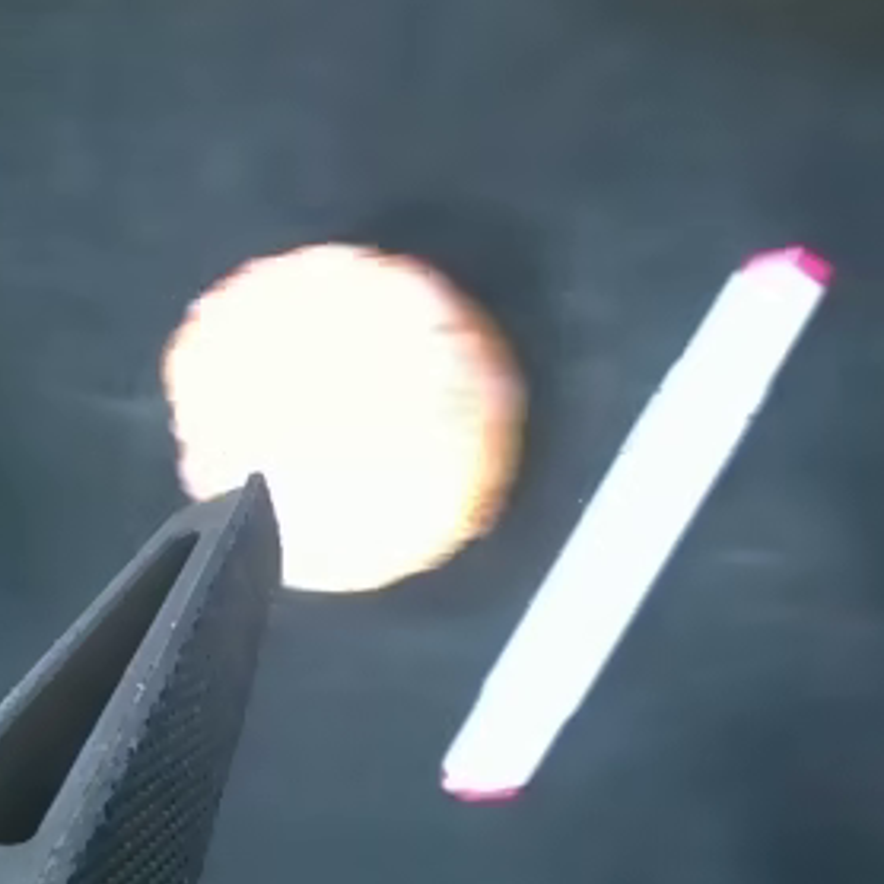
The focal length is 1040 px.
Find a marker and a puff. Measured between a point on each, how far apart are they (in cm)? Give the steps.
Marker: at (631, 519), depth ≈ 25.3 cm
Puff: at (345, 408), depth ≈ 23.4 cm
Offset across the image ≈ 7.0 cm
Depth offset = 25.3 - 23.4 = 1.9 cm
Distance = √(offset across the image² + depth offset²) = √(7.0² + 1.9²) = 7.3 cm
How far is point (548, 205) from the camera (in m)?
0.248
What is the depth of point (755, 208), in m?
0.239
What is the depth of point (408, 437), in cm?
23.8
